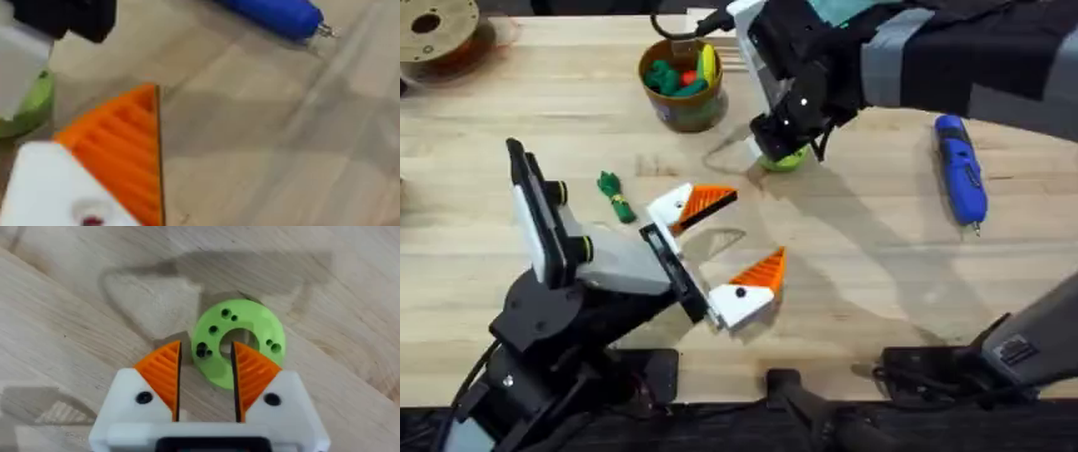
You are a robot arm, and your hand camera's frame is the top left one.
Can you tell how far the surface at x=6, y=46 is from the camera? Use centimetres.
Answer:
26.9
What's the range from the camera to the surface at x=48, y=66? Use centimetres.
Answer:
43.3
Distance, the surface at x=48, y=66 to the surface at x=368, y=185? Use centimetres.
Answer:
27.4
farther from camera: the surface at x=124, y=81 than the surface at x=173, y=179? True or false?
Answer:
true
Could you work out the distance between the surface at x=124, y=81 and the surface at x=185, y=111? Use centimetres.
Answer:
5.8
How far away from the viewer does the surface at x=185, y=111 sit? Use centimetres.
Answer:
44.0
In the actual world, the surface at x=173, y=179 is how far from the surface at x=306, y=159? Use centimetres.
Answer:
11.9
